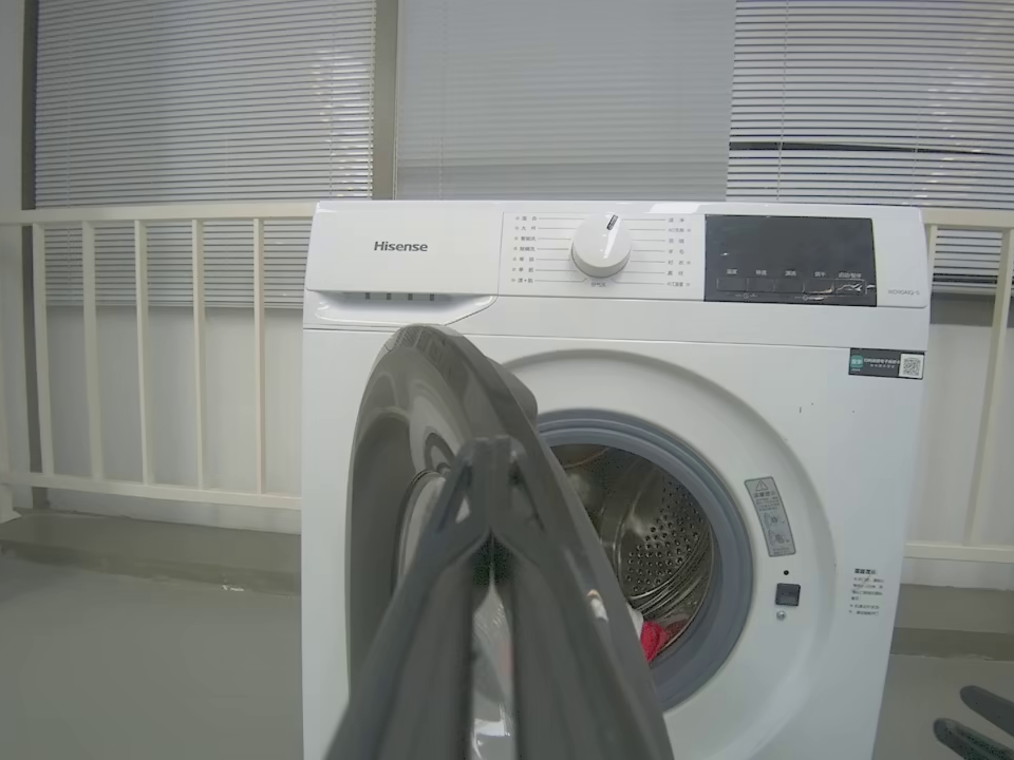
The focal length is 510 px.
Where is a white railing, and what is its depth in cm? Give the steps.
Position in the image: (242, 212)
Edge pixels: (144, 206), (155, 497)
Apparent span = sqrt((155 - 144)**2 + (497 - 206)**2) = 291 px
Physical span ~ 81.3 cm
Depth = focal length * physical span / apparent span = 510 * 81.3 / 291 = 142.5 cm
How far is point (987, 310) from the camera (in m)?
1.272
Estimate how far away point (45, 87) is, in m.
1.396
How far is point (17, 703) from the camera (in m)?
0.941
